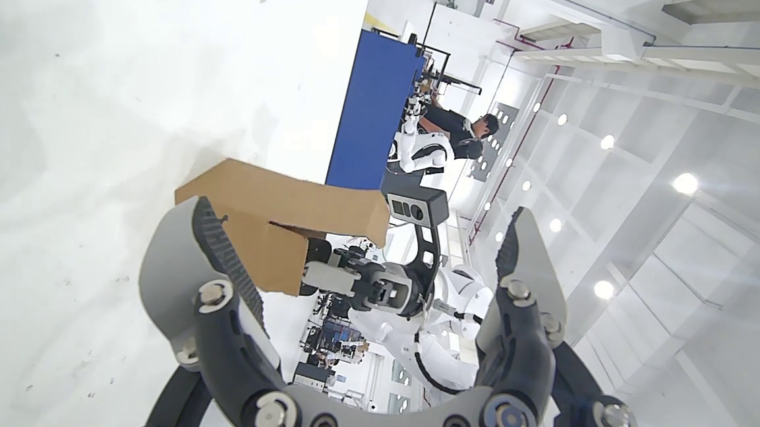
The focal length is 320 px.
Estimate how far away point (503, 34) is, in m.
6.790
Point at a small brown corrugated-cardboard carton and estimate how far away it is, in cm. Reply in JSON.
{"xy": [273, 210], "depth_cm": 25.8}
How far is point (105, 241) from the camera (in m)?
0.195
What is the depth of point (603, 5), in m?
5.010
